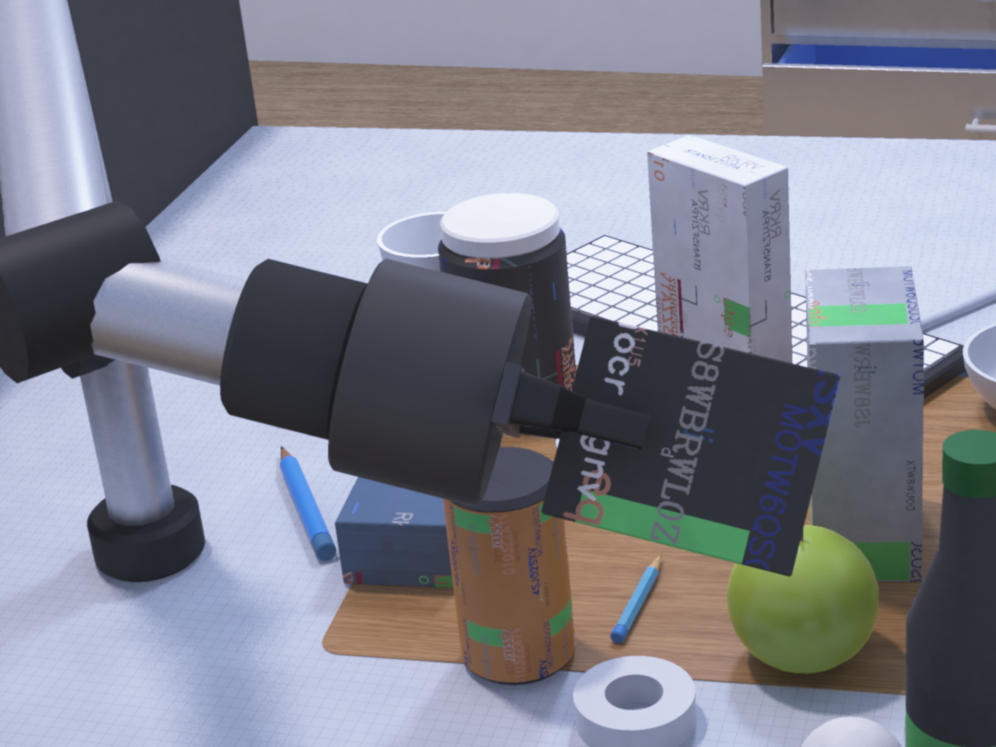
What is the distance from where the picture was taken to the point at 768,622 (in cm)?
107.1

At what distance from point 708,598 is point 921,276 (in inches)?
18.34

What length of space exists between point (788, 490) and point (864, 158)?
1.097m

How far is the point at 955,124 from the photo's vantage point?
283.5 centimetres

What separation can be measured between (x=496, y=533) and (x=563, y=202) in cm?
71.3

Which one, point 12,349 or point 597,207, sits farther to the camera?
point 597,207

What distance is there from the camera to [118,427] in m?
1.216

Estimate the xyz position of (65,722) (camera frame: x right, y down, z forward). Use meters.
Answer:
(-0.246, 0.199, 1.130)

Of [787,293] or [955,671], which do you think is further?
[787,293]

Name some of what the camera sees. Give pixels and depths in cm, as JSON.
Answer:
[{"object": "pencil", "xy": [636, 602], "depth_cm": 117.0}, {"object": "can", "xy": [511, 575], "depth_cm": 108.3}]

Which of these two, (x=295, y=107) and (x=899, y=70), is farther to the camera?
(x=295, y=107)

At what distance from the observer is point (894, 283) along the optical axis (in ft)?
3.831

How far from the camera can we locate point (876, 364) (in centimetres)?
111.2

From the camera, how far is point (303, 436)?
140.4 centimetres

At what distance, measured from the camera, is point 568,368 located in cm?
138.9

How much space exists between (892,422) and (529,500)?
8.65 inches

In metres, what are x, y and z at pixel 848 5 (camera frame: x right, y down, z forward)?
(0.511, -0.536, 2.890)

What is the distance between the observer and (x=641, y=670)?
1093 millimetres
